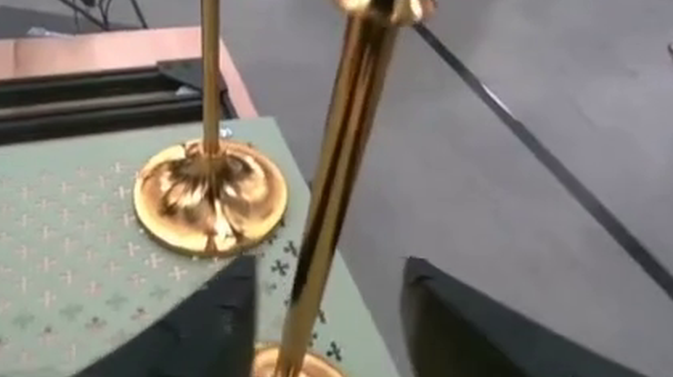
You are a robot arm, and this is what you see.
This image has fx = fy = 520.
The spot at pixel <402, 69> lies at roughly 2.30 m from the camera.
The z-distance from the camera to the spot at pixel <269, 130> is 0.27 m.
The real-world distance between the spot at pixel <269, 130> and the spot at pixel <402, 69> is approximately 2.11 m.
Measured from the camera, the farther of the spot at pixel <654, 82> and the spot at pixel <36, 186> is the spot at pixel <654, 82>.
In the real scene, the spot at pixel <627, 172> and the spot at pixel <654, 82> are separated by 0.79 m, point to point.
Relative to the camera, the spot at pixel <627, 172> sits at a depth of 2.02 m.
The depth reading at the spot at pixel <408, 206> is 1.72 m.
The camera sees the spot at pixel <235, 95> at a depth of 0.51 m.
